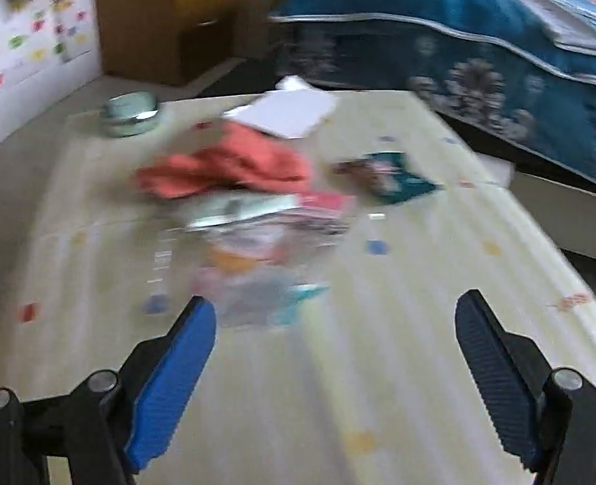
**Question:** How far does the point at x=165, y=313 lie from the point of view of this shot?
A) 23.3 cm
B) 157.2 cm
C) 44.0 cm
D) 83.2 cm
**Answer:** A

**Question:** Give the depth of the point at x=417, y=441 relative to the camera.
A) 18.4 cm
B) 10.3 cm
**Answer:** A

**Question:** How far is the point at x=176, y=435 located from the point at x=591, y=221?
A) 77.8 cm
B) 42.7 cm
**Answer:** A

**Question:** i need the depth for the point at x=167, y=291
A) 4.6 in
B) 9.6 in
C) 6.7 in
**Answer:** B

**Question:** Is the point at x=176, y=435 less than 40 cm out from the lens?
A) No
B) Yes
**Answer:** B

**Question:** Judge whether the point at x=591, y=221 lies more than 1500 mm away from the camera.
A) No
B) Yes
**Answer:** A

